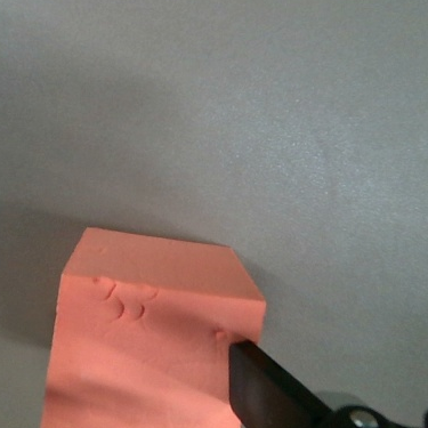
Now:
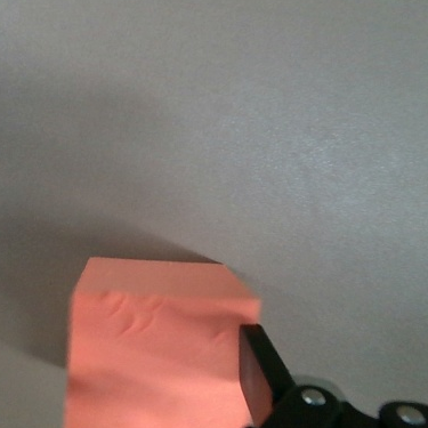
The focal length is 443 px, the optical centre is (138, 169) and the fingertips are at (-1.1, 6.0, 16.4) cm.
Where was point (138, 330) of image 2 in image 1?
[128, 324]
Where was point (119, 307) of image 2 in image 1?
[109, 296]
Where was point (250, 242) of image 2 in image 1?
[260, 224]
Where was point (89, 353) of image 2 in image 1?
[72, 351]
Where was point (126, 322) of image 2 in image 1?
[115, 313]
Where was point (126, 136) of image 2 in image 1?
[133, 111]
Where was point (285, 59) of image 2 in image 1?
[311, 26]
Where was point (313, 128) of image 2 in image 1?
[336, 103]
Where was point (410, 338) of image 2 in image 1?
[425, 335]
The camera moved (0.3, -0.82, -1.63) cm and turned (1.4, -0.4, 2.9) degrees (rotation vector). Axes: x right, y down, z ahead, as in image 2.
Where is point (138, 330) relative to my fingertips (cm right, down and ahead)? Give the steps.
Same point in image 1: (128, 324)
Lens distortion: small
With the camera's turn undone = (128, 324) rotated by (-1.4, 0.4, -2.9) degrees = (139, 336)
Parallax in y = 336 - 330 = 6 px, too small to triangulate
Depth by eye ≈ 14.5 cm
Right of the camera = (x - centre x) × depth / focal length = (138 - 138) × 14.5 / 443 = 0.0 cm
Down from the camera = (y - centre y) × depth / focal length = (330 - 169) × 14.5 / 443 = 5.3 cm
From the fingertips = (right, down, depth) - fingertips = (0.0, 5.3, 14.5) - (-1.1, 6.0, 16.4) = (1.1, -0.7, -1.9) cm
Between the fingers? yes
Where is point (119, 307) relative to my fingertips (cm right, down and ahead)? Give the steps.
Same point in image 1: (109, 296)
Lens distortion: small
With the camera's turn undone = (109, 296) rotated by (-1.4, 0.4, -2.9) degrees = (119, 309)
Parallax in y = 309 - 307 = 2 px, too small to triangulate
Depth by eye ≈ 14.5 cm
Right of the camera = (x - centre x) × depth / focal length = (119 - 138) × 14.5 / 443 = -0.6 cm
Down from the camera = (y - centre y) × depth / focal length = (307 - 169) × 14.5 / 443 = 4.5 cm
From the fingertips = (right, down, depth) - fingertips = (-0.6, 4.5, 14.5) - (-1.1, 6.0, 16.4) = (0.5, -1.5, -1.9) cm
Between the fingers? maybe
